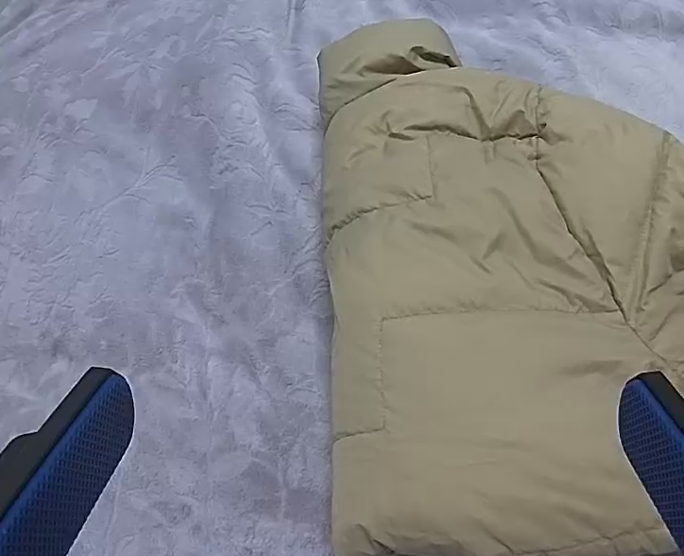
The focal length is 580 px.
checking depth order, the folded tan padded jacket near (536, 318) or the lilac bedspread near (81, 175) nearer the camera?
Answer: The folded tan padded jacket
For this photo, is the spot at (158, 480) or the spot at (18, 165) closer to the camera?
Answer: The spot at (158, 480)
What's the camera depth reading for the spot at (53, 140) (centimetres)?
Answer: Roughly 50.5 centimetres
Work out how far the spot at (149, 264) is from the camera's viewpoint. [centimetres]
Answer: Roughly 44.7 centimetres
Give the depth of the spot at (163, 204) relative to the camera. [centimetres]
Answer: Roughly 46.9 centimetres
